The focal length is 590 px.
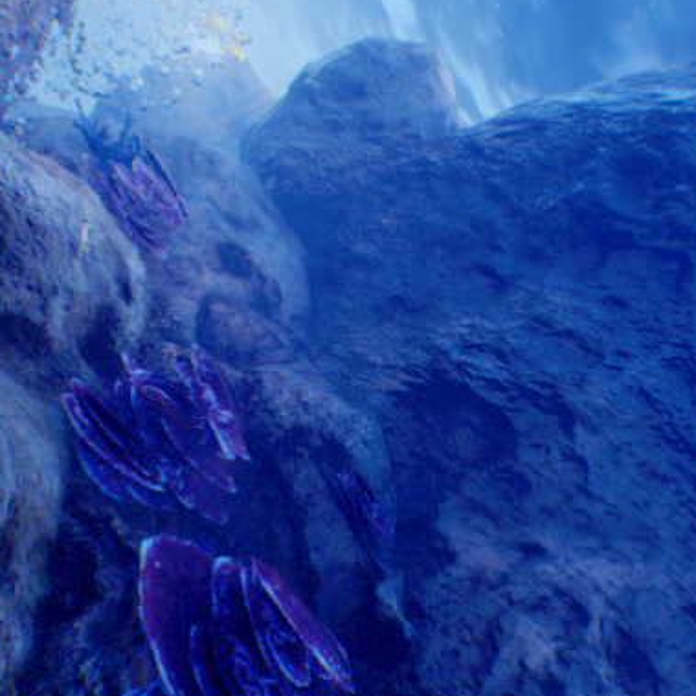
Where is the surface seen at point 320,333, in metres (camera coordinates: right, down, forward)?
(-0.32, -0.17, 7.52)

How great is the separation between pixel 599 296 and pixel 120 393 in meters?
4.96

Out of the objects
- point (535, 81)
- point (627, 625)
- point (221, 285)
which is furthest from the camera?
point (535, 81)

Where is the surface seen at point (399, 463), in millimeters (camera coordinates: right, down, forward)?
(542, 1185, 5901)

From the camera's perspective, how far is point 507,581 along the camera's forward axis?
4593 mm

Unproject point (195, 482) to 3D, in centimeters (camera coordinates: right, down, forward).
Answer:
(-135, 122, 538)

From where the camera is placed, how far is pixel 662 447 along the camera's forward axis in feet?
17.9

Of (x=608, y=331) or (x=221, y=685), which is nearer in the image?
(x=221, y=685)

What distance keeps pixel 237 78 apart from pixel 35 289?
11091 millimetres

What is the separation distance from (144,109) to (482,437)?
10744 mm

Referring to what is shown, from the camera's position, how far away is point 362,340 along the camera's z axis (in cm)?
706

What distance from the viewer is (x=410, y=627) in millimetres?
4424

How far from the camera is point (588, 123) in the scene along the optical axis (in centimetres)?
694

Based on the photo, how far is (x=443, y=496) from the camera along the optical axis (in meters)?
5.55

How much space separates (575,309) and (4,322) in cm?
527

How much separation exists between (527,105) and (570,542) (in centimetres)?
588

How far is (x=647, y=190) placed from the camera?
6510 mm

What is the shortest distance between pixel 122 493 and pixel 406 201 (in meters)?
5.26

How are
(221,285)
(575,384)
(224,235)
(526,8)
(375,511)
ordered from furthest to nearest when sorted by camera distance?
(526,8) > (224,235) > (221,285) > (575,384) > (375,511)

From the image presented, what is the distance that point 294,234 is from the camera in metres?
8.84

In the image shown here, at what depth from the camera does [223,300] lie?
6965 millimetres

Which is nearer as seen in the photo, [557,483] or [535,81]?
[557,483]

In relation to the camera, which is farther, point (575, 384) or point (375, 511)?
point (575, 384)
